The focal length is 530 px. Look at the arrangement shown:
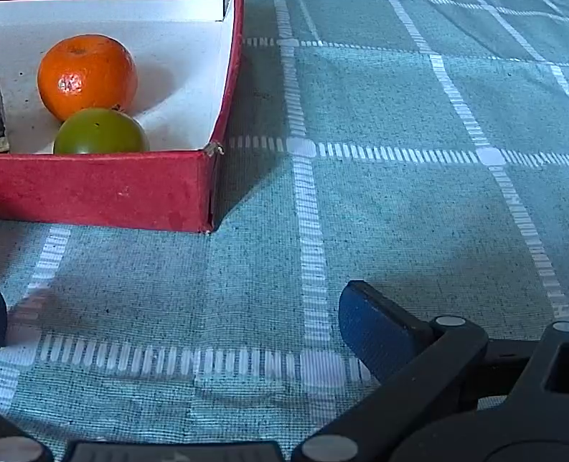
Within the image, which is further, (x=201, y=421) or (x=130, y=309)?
(x=130, y=309)

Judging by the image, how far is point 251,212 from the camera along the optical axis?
196 mm

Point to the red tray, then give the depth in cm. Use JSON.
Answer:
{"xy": [36, 189], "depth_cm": 16.4}

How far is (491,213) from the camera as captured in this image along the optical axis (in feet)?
0.69

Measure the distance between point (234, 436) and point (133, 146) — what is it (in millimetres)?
101

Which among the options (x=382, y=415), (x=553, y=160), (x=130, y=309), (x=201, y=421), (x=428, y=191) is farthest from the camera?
(x=553, y=160)

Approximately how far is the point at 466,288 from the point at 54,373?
0.442 ft

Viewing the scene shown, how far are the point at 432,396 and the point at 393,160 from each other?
0.538 feet

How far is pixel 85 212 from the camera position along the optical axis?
17.4cm

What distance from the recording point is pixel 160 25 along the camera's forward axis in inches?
11.87

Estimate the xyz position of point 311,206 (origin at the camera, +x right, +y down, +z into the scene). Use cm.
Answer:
(1.0, -0.9, 20.3)

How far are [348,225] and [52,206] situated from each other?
0.11 metres

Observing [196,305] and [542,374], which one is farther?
[196,305]

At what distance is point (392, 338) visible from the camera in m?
0.11

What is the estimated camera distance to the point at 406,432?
6.9 cm

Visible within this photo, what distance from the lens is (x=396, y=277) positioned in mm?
181

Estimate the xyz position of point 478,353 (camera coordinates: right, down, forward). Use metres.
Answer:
(0.034, 0.022, 0.089)

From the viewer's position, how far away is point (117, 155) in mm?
157
